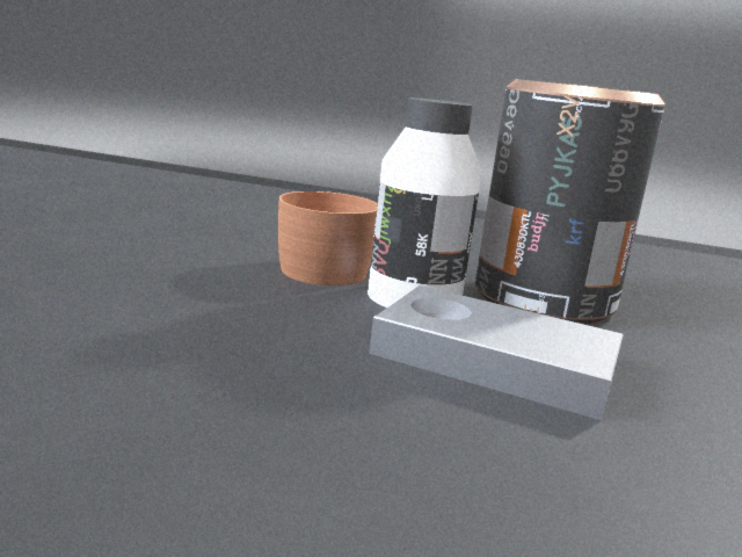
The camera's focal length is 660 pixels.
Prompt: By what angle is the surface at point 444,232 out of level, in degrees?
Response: 90

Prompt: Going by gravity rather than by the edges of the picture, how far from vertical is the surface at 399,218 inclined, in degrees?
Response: 0

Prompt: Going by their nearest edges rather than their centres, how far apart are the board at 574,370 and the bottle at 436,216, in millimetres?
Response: 4

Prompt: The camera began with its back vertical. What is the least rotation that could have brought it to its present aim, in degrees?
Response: 18

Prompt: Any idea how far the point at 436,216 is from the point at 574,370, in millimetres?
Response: 99

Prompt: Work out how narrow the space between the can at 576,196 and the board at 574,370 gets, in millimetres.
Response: 33

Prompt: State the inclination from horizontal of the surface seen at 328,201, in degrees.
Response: 89

